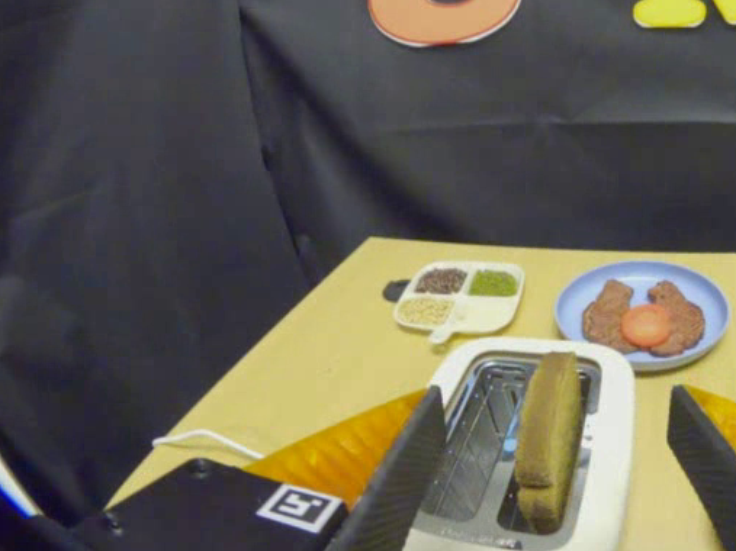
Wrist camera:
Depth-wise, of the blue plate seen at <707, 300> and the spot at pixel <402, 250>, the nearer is the blue plate seen at <707, 300>.
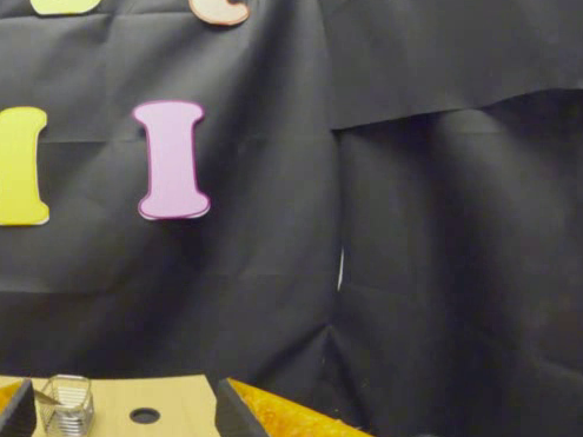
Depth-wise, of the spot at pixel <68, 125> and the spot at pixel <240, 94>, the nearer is the spot at pixel <68, 125>.
